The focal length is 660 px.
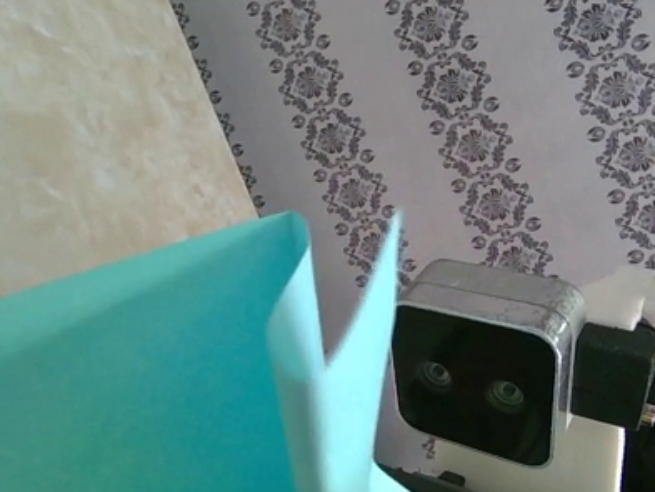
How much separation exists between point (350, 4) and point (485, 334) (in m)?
0.577

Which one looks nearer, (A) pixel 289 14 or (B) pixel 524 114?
(B) pixel 524 114

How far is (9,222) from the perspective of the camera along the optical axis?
39.0 centimetres

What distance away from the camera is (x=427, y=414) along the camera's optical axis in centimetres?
15.1

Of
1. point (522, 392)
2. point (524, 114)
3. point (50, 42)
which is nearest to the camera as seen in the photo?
point (522, 392)

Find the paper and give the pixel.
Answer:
(84,454)

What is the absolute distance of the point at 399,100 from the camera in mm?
653

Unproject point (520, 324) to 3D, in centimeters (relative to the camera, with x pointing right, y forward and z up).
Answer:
(3.7, 12.4, -1.5)

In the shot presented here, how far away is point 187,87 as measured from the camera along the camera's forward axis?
0.611 metres

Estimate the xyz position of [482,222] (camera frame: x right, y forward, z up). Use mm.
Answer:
(153, 647, 22)

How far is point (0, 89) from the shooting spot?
0.420 m

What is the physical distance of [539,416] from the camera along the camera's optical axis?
0.135 m

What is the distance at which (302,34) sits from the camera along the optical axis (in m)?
0.673

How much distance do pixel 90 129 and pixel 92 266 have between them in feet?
0.349

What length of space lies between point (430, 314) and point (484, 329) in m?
0.011

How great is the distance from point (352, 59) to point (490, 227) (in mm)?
213

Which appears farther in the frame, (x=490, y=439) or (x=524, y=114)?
(x=524, y=114)

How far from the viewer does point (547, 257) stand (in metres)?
0.630
